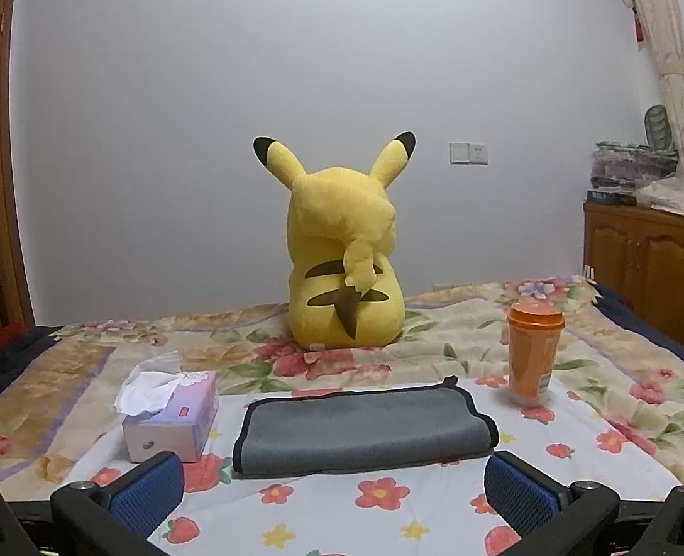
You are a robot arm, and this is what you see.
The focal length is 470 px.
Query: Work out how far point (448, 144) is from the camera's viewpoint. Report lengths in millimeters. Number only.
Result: 1893
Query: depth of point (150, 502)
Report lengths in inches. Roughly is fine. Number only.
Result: 4
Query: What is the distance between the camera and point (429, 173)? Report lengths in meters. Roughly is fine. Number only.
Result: 1.91
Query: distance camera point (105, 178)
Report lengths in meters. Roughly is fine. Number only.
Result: 1.76
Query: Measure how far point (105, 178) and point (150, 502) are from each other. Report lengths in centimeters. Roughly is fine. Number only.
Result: 196
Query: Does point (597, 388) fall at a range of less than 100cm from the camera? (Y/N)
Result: Y.
